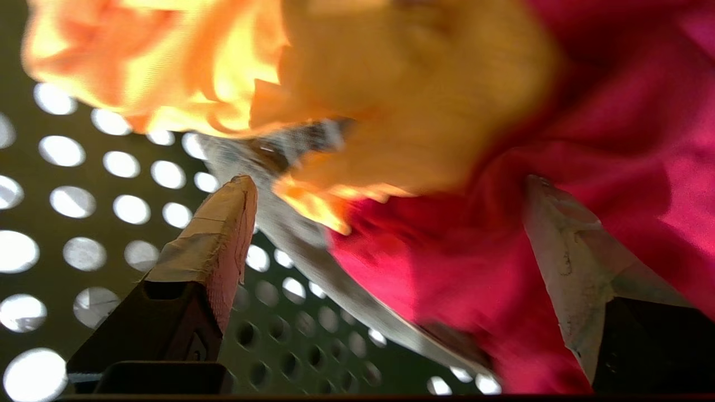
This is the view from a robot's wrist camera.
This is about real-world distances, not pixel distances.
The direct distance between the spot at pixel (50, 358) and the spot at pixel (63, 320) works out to 1.5 cm.
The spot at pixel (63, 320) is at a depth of 15.4 cm.
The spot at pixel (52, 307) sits 15.1 cm from the camera.
